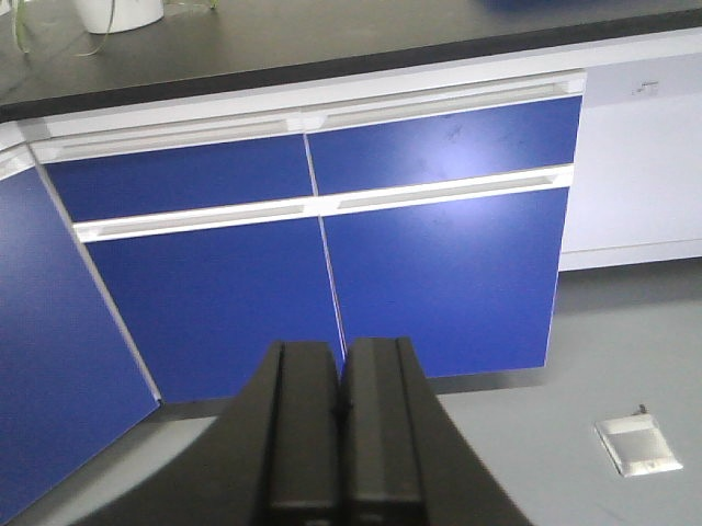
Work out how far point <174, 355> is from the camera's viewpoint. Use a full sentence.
From where the picture was taken, point <174, 355> is about 42 in away.
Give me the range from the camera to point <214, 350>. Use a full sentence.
Seen from the camera, point <214, 350> lies at a depth of 41 in.
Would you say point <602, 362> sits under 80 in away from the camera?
Yes.
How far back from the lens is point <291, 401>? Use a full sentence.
Point <291, 401> lies at roughly 4 in from the camera.
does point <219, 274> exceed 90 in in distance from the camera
No.
